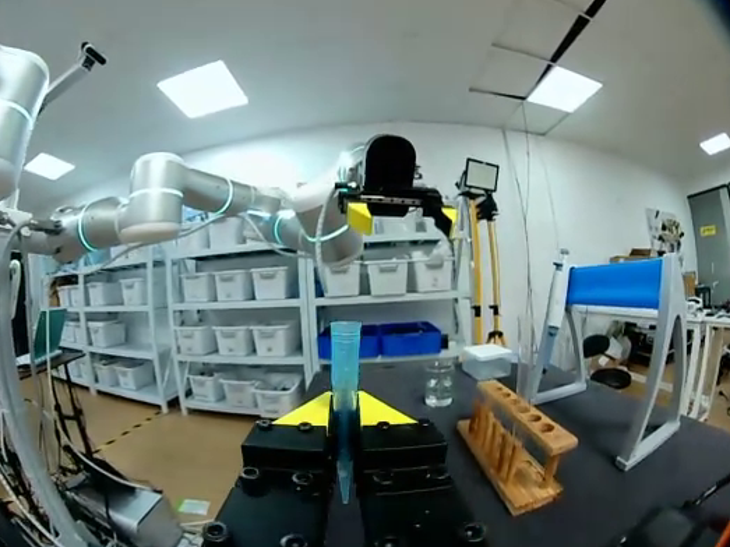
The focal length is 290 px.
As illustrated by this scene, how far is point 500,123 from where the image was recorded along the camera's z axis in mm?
2570

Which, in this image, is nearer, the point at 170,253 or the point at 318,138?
the point at 170,253

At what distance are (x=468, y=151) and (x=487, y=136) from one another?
1.115 feet

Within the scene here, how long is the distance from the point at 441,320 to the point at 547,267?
126.1cm

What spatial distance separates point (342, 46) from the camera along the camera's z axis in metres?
1.610

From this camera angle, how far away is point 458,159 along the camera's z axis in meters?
2.635

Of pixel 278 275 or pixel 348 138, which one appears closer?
pixel 278 275

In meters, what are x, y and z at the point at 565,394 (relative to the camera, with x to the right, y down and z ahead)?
(0.428, 0.244, 0.474)

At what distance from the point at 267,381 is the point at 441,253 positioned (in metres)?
1.595

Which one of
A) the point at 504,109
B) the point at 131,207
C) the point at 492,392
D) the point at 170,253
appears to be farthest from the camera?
the point at 504,109

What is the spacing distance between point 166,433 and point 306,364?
123.9 cm

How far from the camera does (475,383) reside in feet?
2.175

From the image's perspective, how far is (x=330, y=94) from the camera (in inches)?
85.45

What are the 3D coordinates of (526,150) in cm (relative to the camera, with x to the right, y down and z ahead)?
(177.1, -135.4, 265.5)

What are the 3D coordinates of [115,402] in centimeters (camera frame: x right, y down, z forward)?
(-245.8, 125.3, 190.6)

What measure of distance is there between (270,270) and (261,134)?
1.567 meters

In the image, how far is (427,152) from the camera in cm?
263.8

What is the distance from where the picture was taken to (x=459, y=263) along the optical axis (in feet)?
7.654

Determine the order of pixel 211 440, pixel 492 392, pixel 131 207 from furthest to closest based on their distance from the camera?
pixel 211 440
pixel 131 207
pixel 492 392

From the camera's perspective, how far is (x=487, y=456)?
1.019 feet

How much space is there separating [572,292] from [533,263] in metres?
2.481

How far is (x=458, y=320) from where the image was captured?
95.04 inches

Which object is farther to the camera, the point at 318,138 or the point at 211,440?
the point at 318,138
